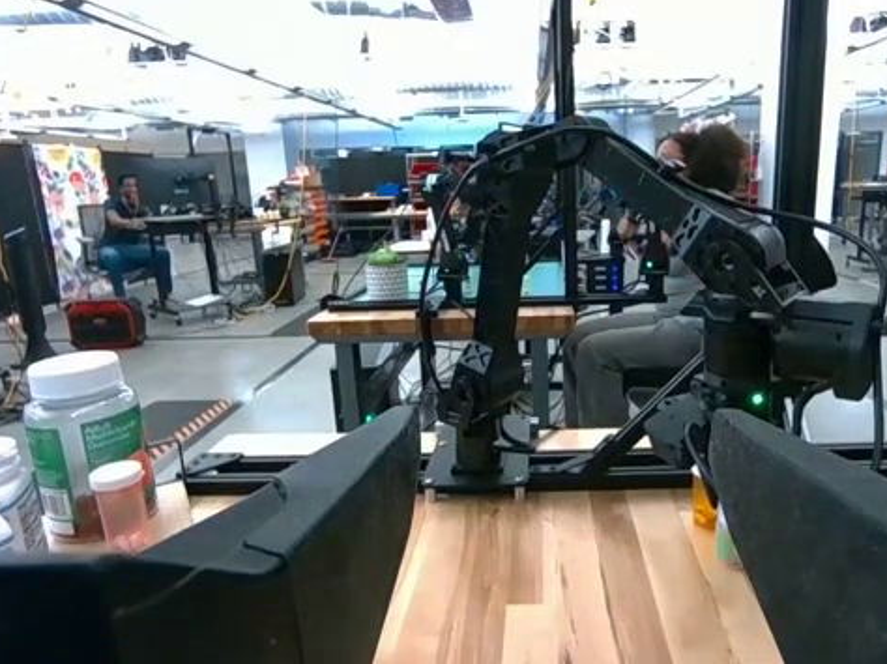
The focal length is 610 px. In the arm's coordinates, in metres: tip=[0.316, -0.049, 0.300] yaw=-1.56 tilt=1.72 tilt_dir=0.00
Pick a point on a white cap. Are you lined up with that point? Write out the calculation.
White cap: at (75, 375)
Where the gripper would land if lowered vertically: below the image
Offset right in the image ~ -0.298 m
Offset up in the image ~ 0.266 m
Image right, in the arm's axes = (cos(yaw), sin(yaw)) = (cos(-1.56), sin(-1.56)) = (0.011, -1.000)
Image up, in the arm's axes = (-sin(yaw), cos(yaw)) = (1.000, 0.011)
Move = offset right * image right + offset up * image up = -0.298 * (0.011, -1.000) + 0.266 * (1.000, 0.011) = (0.263, 0.301) m
Goal = tip + move = (0.316, -0.049) + (0.263, 0.301) = (0.579, 0.252) m
Length of the move = sqrt(0.263**2 + 0.301**2) = 0.400 m
Lined up (within 0.02 m)? 0.400 >= 0.02, so no
